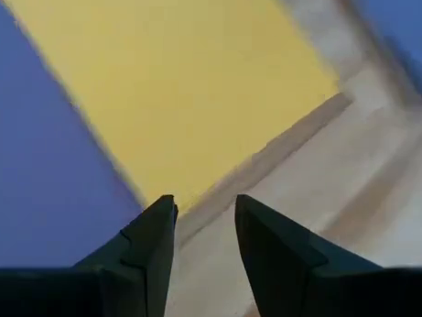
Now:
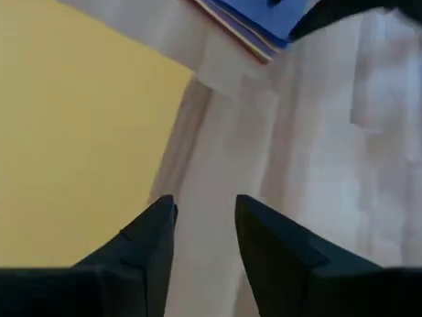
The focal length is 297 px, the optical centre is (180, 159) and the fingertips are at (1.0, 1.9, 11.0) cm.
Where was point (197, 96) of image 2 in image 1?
[328, 108]
